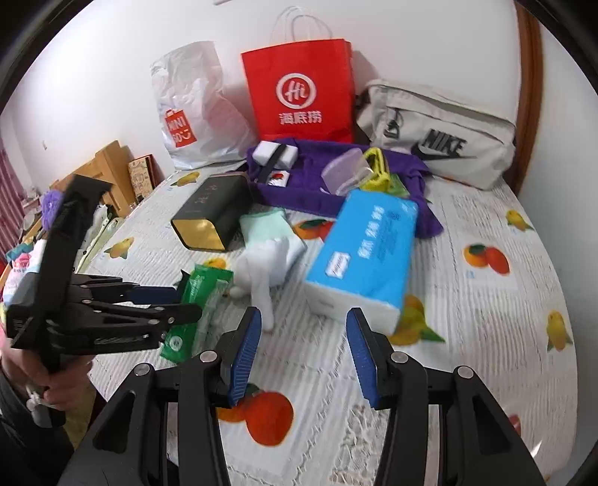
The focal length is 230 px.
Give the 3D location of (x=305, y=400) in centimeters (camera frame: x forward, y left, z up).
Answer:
(17.3, -0.1, -12.9)

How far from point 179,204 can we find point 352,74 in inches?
18.60

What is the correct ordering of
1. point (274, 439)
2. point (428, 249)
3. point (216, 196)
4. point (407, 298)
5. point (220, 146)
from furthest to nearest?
point (220, 146), point (216, 196), point (428, 249), point (407, 298), point (274, 439)

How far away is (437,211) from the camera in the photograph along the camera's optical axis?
324 mm

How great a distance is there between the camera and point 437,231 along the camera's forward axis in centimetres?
29.0

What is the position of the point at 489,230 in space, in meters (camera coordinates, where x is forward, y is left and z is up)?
(0.285, -0.302, 0.038)

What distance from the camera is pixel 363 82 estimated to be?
44.3cm

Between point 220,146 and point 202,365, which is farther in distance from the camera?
point 220,146

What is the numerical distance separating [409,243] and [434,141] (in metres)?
0.293

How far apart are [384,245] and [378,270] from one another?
30 millimetres

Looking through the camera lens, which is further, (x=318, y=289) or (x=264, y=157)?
(x=264, y=157)

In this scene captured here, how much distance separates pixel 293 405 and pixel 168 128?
621 millimetres

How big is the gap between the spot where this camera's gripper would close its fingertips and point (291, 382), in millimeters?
98

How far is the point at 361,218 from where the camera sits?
0.239 meters

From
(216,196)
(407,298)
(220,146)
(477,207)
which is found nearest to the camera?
(407,298)

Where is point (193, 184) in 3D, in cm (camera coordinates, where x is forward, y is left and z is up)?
(47.9, 25.9, 16.4)

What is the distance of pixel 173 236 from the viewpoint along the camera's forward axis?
0.355 meters

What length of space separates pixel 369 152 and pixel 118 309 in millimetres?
384

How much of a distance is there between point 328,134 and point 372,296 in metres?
0.417

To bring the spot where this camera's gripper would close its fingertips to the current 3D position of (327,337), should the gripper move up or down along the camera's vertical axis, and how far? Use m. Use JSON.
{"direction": "down", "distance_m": 0.044}

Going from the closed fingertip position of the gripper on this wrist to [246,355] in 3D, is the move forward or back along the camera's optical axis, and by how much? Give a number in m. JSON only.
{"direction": "back", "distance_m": 0.042}

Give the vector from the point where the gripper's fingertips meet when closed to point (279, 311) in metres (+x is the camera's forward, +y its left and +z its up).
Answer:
(0.111, 0.028, -0.025)

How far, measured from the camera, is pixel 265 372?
0.637ft

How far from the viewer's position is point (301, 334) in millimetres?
218

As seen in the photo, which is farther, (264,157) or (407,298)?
(264,157)

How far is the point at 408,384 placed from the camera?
61 mm

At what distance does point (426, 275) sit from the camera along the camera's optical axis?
0.248 metres
